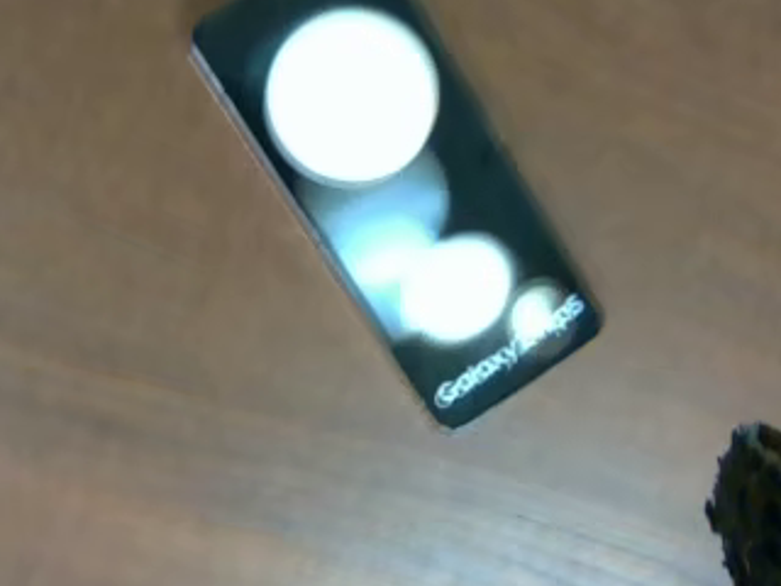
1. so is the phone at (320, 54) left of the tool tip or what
yes
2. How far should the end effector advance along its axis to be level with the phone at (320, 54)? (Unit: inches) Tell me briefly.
About 7.3 inches, forward only.
